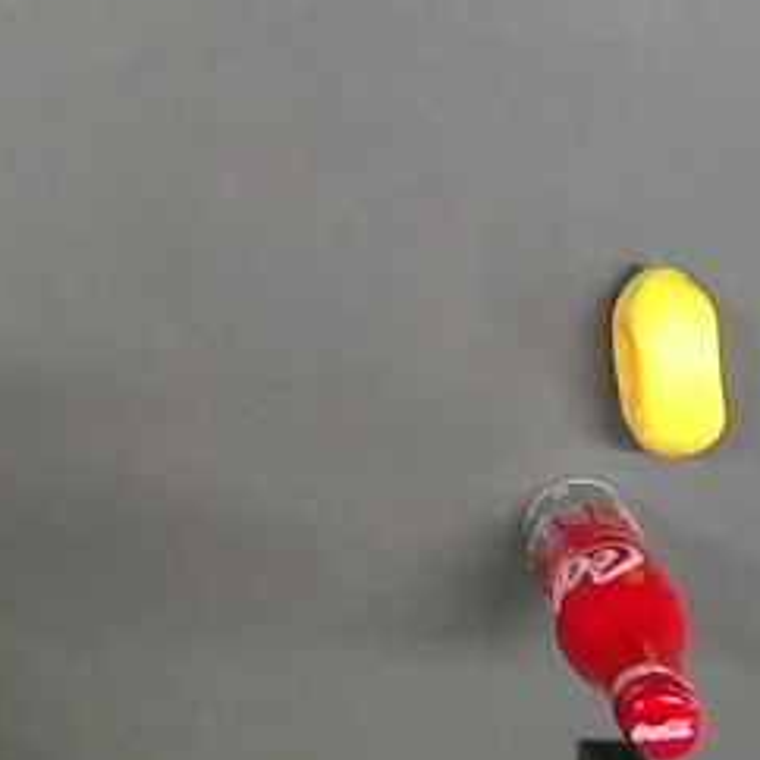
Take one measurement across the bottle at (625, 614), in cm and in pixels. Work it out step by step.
Real size ≈ 5.0 cm
Edge pixels: (562, 653), (670, 588)
Size in the image = sqrt((670 - 562)^2 + (653 - 588)^2) = 126 px
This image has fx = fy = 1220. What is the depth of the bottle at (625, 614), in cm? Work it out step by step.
Depth = focal length * real size / size in the image = 1220 * 5.0 / 126 = 48.4 cm
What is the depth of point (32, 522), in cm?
60.7
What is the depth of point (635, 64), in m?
0.541
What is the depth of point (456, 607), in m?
0.606
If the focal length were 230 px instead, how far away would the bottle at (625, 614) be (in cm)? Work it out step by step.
Depth = focal length * real size / size in the image = 230 * 5.0 / 126 = 9.1 cm
